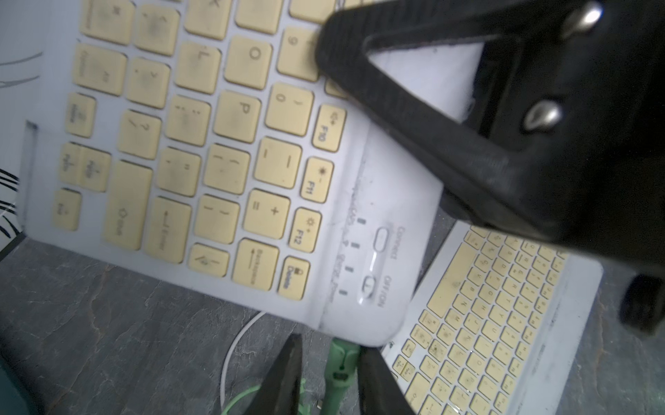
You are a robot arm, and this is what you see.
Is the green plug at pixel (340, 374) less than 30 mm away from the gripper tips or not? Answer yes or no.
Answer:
yes
